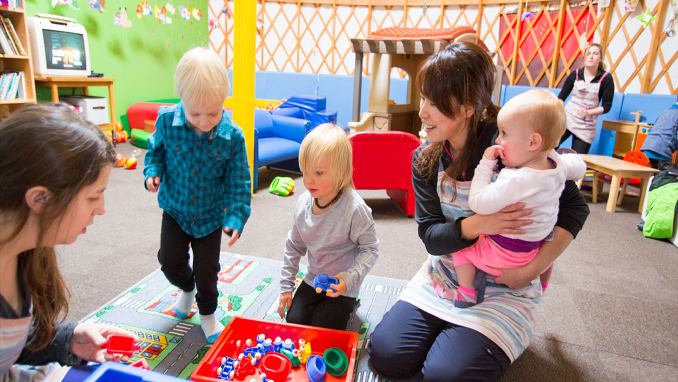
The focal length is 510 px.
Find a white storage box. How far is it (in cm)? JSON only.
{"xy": [91, 107], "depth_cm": 417.0}
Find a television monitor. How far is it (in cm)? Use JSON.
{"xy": [58, 46], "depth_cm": 384.4}
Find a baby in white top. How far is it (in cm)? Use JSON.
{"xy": [514, 185], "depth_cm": 122.9}
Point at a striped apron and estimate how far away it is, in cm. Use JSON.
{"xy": [497, 302], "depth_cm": 138.6}
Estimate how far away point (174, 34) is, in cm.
562.8
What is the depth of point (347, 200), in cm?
148.2
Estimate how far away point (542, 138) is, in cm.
120.6
